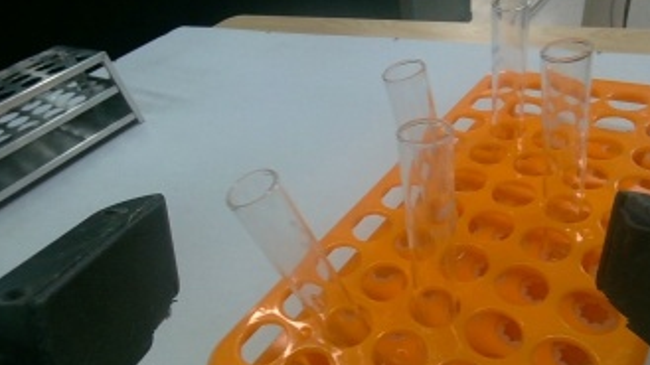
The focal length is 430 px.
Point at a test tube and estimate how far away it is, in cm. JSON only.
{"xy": [510, 4], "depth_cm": 17.3}
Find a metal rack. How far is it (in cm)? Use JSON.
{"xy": [18, 121], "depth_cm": 37.1}
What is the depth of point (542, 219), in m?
0.172
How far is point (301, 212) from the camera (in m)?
0.283
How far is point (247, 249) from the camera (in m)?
0.266
